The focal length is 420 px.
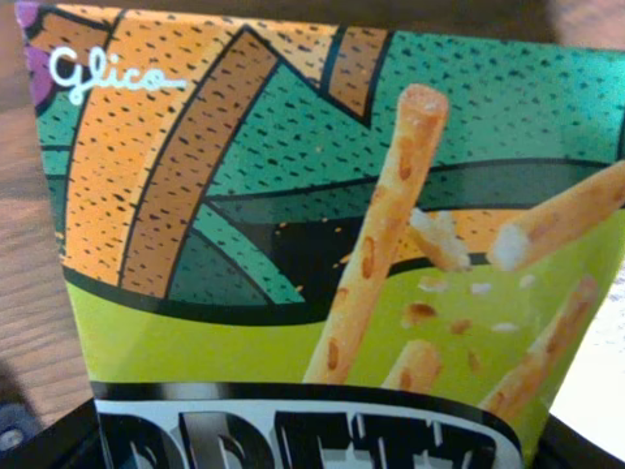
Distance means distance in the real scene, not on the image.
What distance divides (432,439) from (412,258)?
27 mm

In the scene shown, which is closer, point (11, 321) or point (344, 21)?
point (344, 21)

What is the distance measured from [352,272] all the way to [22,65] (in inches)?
3.03

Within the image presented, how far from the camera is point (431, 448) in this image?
0.06 meters

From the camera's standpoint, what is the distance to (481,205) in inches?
2.16

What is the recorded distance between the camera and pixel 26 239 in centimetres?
9.5

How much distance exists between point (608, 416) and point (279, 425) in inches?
3.32

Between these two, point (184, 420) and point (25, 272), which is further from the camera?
point (25, 272)

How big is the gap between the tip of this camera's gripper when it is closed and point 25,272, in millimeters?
71

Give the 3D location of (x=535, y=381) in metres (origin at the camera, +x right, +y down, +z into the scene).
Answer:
(0.032, 0.021, 0.061)

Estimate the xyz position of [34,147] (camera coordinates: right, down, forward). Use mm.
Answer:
(-58, -18, 87)

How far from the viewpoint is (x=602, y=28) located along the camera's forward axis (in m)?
0.07

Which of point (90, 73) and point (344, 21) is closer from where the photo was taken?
point (90, 73)

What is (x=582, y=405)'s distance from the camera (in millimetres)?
98

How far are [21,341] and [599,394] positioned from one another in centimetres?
14.0

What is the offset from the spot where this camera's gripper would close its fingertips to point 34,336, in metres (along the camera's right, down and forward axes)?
(-0.068, -0.008, 0.009)

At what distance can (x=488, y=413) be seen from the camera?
2.41 inches

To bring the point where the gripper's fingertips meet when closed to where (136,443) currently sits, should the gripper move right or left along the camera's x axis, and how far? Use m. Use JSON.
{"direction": "left", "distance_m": 0.025}

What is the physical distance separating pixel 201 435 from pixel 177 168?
0.127 feet

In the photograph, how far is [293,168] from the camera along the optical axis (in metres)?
0.05

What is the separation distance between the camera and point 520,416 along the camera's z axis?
0.06m

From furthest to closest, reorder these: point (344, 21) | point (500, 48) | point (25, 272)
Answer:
point (25, 272) → point (344, 21) → point (500, 48)

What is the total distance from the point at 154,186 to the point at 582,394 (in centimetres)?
10.2

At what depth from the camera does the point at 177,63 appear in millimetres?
52

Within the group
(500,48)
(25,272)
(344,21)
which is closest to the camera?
(500,48)

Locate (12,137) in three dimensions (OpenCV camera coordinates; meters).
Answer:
(-0.063, -0.020, 0.087)
